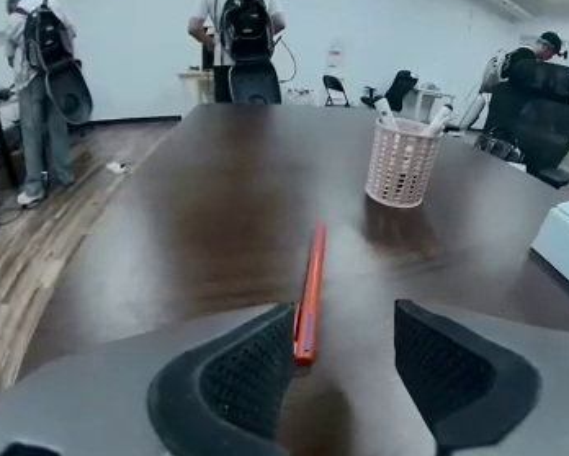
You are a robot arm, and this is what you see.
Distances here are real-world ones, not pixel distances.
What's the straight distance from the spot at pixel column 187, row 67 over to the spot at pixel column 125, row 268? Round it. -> ~3.7 m
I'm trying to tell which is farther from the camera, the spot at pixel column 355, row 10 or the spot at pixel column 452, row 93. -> the spot at pixel column 452, row 93
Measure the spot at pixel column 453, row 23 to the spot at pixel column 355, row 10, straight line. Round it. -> ~2.0 m
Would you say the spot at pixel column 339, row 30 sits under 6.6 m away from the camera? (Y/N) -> Y
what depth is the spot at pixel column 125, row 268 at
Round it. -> ~0.2 m
